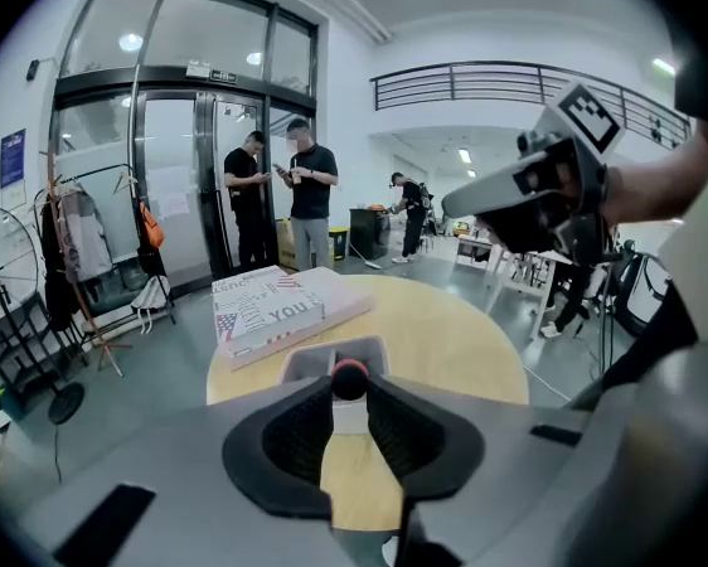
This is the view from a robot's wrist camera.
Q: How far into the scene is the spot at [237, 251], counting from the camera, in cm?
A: 221.0 centimetres.
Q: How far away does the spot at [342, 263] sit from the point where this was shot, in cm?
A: 291.8 centimetres.
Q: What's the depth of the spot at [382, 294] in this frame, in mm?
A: 502 millimetres.
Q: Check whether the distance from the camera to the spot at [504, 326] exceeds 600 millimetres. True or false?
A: True.
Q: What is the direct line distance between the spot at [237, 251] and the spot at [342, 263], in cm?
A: 150.7 centimetres.
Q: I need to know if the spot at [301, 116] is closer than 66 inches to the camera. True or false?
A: False.
